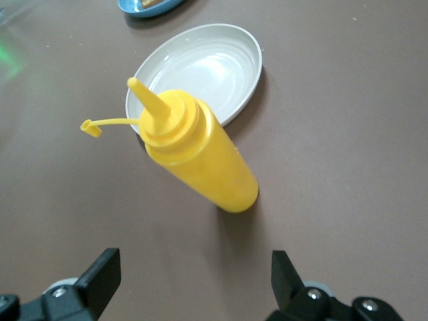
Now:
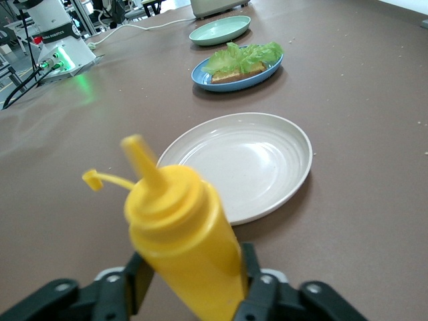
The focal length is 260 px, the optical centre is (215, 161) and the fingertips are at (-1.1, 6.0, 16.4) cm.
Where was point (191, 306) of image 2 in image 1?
[210, 197]
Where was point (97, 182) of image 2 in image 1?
[96, 129]
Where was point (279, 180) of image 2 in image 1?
[239, 83]
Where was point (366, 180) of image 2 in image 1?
[309, 59]
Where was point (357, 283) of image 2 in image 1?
[317, 140]
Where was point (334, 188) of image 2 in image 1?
[286, 75]
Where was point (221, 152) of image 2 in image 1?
[179, 75]
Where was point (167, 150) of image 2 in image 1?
[130, 90]
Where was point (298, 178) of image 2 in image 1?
[254, 76]
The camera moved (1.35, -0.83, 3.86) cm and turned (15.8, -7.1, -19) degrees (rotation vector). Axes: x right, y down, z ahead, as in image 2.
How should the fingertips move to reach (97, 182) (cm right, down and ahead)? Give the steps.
Same point in image 1: (96, 129)
Lens distortion: small
Corrected for the turn = (96, 129) rotated by (-15.8, 7.1, 19) degrees = (138, 170)
Parallax in x = 138 - 97 = 41 px
Pixels from centre = 138 - 215 = -77 px
Depth = (focal length * move right - pixels from centre * move ahead) / parallax = (260 * 1.35 - (-77) * 3.86) / 41 = (351 - (-297.22)) / 41 = 648.22 / 41 = 15.8 cm
Right of the camera = (x - centre x) * depth / focal length = (97 - 215) * 15.8 / 260 = -7.2 cm
Down from the camera = (y - centre y) * depth / focal length = (182 - 161) * 15.8 / 260 = 1.3 cm
Offset = (right, down, depth) - fingertips = (-7.2, 1.3, 15.8) - (-1.1, 6.0, 16.4) = (-6.1, -4.7, -0.6) cm
Between the fingers? no
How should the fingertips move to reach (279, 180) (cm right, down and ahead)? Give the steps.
Same point in image 1: (239, 83)
Lens distortion: small
Corrected for the turn = (239, 83) rotated by (-15.8, 7.1, 19) degrees = (282, 172)
Parallax in y = 172 - 180 = -8 px, too small to triangulate
Depth ≈ 29.7 cm
Right of the camera = (x - centre x) * depth / focal length = (279 - 215) * 29.7 / 260 = 7.3 cm
Down from the camera = (y - centre y) * depth / focal length = (180 - 161) * 29.7 / 260 = 2.2 cm
Offset = (right, down, depth) - fingertips = (7.3, 2.2, 29.7) - (-1.1, 6.0, 16.4) = (8.4, -3.8, 13.3) cm
Between the fingers? no
